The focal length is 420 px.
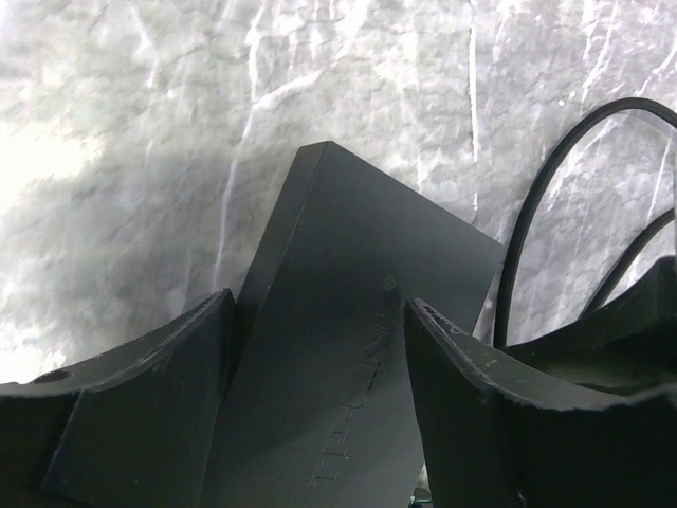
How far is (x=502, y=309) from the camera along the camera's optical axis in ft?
0.740

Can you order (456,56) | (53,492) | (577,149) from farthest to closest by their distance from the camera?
(577,149) > (456,56) > (53,492)

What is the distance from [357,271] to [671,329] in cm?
9.5

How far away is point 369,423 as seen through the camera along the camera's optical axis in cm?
15.9

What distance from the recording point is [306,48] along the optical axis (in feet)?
0.512

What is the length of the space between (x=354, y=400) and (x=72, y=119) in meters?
0.132

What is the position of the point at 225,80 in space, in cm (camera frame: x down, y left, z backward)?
(-6.1, 3.9, -14.4)

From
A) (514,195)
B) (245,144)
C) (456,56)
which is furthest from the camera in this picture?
(514,195)

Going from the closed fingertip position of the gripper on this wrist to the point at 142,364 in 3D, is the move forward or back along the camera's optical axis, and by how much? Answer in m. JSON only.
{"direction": "back", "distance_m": 0.065}

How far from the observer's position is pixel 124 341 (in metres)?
0.139

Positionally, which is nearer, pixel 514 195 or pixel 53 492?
pixel 53 492

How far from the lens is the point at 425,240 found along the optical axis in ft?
0.526

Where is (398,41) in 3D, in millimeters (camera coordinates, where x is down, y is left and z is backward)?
(-91, -26, -175)

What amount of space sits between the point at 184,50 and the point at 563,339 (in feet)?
0.582

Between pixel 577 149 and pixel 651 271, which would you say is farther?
pixel 577 149

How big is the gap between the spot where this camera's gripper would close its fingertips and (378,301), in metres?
0.021

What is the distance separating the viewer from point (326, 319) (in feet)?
0.469

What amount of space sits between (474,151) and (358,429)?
0.140m

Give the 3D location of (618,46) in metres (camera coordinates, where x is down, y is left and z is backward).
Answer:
(-0.128, -0.171, -0.249)

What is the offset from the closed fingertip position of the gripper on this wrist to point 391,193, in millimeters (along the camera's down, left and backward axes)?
(-41, -26, -1)

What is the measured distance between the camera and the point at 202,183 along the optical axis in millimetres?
145

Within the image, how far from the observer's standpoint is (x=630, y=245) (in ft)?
0.938

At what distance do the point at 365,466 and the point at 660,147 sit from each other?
0.973 ft

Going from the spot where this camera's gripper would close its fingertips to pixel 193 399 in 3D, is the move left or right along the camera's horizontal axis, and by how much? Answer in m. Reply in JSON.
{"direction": "left", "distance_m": 0.032}

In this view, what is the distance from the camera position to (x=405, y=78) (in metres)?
0.179

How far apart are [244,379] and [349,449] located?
54mm

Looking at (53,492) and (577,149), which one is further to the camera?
(577,149)
